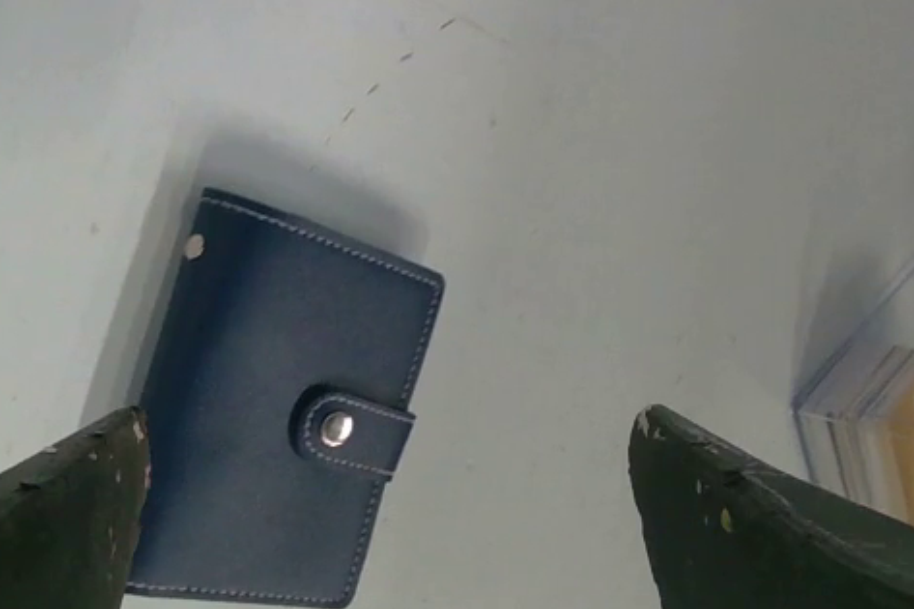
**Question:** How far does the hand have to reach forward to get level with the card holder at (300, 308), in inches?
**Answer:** 2.6 inches forward.

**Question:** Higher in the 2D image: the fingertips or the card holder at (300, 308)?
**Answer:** The card holder at (300, 308) is higher in the 2D image.

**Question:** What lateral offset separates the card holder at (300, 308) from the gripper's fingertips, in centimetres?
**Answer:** It's 2.3 centimetres to the left.

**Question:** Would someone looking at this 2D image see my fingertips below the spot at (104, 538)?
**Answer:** No.

